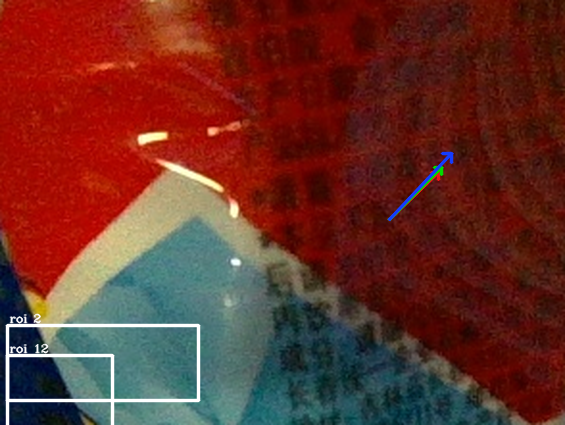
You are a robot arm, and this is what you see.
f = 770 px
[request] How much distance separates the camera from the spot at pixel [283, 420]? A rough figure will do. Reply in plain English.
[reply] Looks like 60 millimetres.
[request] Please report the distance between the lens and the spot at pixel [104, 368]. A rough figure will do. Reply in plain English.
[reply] I'd say 64 millimetres.
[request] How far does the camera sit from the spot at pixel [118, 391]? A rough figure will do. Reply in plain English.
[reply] Maybe 64 millimetres.
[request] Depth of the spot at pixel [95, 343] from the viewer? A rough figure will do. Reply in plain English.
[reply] 64 millimetres or so.
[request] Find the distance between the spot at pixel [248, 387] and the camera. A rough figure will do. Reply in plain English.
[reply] 60 millimetres.
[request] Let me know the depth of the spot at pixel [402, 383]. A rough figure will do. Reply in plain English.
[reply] Estimated at 62 millimetres.
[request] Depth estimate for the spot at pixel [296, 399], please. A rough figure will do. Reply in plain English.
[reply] Somewhere near 60 millimetres.
